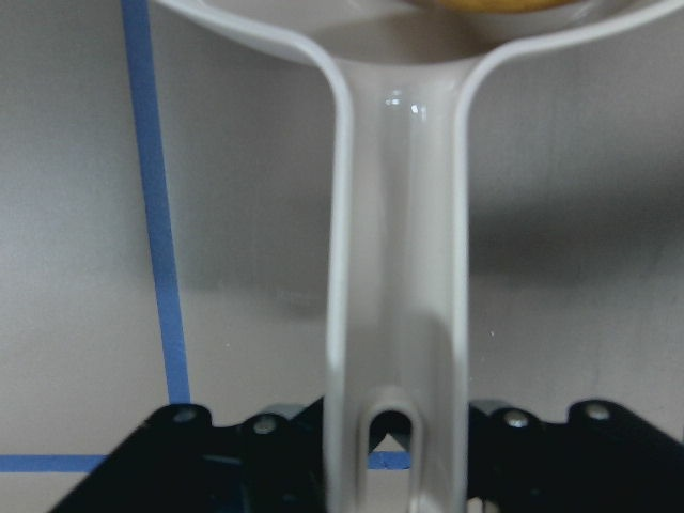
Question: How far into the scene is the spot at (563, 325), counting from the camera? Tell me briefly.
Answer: The estimated depth of the spot at (563, 325) from the camera is 0.216 metres.

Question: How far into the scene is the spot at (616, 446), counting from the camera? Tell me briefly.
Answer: The estimated depth of the spot at (616, 446) from the camera is 0.098 metres.

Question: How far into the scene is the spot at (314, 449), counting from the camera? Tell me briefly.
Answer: The estimated depth of the spot at (314, 449) from the camera is 0.114 metres.

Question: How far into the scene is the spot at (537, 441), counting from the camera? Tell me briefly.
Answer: The estimated depth of the spot at (537, 441) from the camera is 0.107 metres.

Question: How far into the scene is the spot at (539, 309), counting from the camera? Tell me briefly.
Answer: The estimated depth of the spot at (539, 309) from the camera is 0.215 metres.

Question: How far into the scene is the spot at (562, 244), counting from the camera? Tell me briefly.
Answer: The estimated depth of the spot at (562, 244) from the camera is 0.208 metres.

